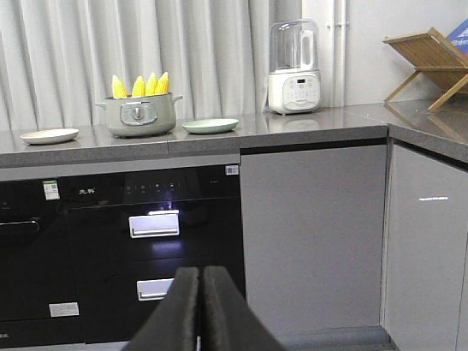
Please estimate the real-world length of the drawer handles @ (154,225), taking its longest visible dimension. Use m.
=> The estimated length of the drawer handles @ (154,225) is 0.16 metres.
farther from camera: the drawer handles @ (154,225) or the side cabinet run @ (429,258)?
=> Measured from the camera, the farther of the drawer handles @ (154,225) and the side cabinet run @ (429,258) is the drawer handles.
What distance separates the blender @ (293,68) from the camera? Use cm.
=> The camera sees the blender @ (293,68) at a depth of 174 centimetres.
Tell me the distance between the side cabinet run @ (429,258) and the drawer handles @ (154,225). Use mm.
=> The real-world distance between the side cabinet run @ (429,258) and the drawer handles @ (154,225) is approximately 810 millimetres.
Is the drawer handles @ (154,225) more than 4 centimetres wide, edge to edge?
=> yes
